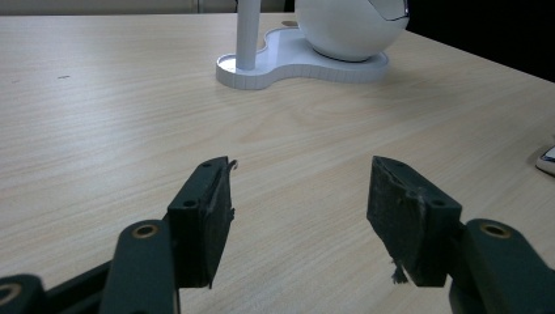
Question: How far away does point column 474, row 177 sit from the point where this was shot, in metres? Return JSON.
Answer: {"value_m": 0.217}

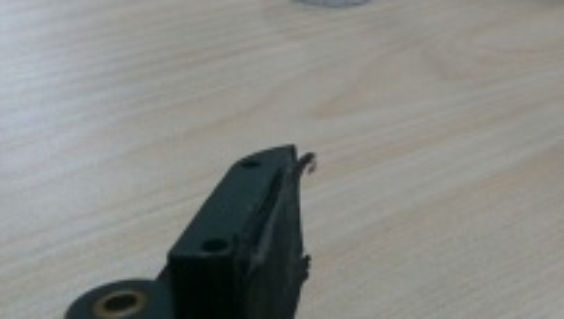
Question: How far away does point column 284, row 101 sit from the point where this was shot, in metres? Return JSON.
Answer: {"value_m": 0.218}

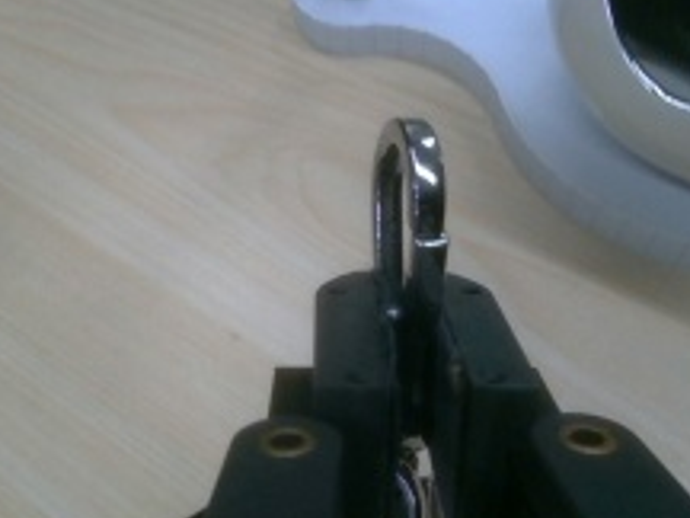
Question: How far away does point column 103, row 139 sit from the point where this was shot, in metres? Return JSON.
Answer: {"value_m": 0.285}

